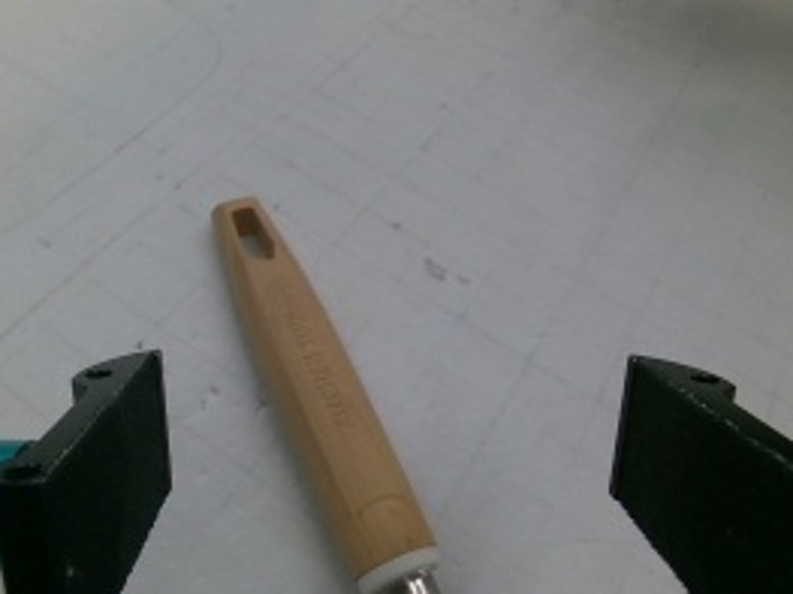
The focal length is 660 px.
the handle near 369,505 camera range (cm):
15.0
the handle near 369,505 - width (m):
0.021
